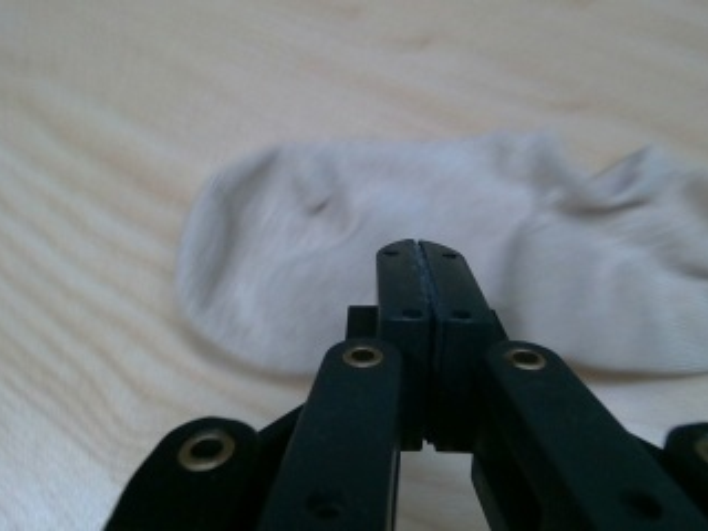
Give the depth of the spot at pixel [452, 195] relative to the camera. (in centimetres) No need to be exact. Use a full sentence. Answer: From where the picture was taken, the spot at pixel [452, 195] is about 16 cm away.
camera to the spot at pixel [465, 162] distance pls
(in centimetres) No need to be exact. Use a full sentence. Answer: The spot at pixel [465, 162] sits 16 cm from the camera.
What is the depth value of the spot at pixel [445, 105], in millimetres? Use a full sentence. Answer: Measured from the camera, the spot at pixel [445, 105] is 173 mm away.
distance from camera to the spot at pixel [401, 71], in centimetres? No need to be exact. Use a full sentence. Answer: The spot at pixel [401, 71] sits 18 cm from the camera.
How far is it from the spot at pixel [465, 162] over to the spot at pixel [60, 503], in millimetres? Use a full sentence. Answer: The spot at pixel [465, 162] and the spot at pixel [60, 503] are 148 mm apart.
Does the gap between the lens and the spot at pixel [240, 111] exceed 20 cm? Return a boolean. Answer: False
